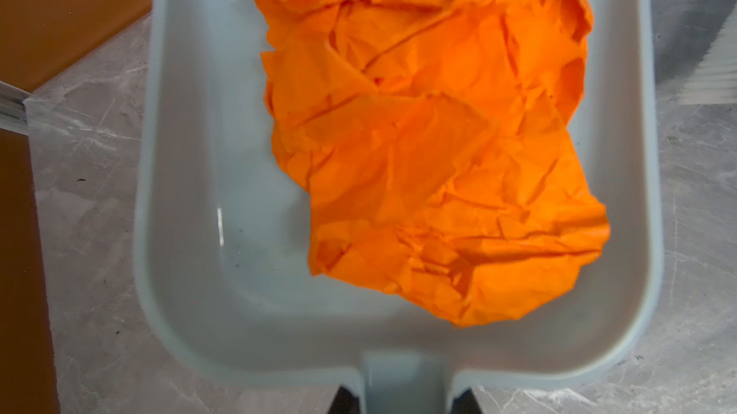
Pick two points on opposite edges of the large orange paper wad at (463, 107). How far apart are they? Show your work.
True span ≈ 8.5 cm
Edge pixels: (266, 107), (576, 107)
Span in the image = 576 − 266 = 310 px
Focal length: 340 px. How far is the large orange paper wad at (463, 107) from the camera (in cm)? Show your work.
Depth = focal length × true span ÷ span in the image = 340 × 8.5 ÷ 310 = 9.3 cm
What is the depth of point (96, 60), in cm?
44.1
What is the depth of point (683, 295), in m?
0.25
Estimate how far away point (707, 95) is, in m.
0.22
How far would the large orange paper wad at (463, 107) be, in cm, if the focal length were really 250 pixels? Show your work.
Depth = focal length × true span ÷ span in the image = 250 × 8.5 ÷ 310 = 6.9 cm
